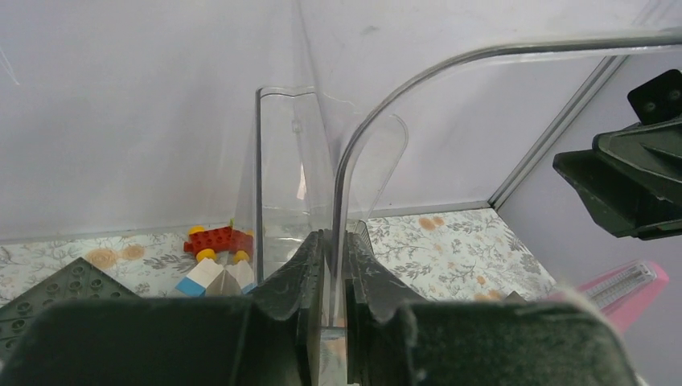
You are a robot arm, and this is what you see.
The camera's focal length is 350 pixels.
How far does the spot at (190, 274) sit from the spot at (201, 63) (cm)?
26.2 centimetres
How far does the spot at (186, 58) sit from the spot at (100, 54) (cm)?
8.4 centimetres
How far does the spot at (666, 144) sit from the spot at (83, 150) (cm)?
56.8 centimetres
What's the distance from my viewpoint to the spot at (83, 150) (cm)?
42.4 centimetres
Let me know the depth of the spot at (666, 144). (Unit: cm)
22.0 centimetres
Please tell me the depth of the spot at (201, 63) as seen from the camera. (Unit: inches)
16.0 inches
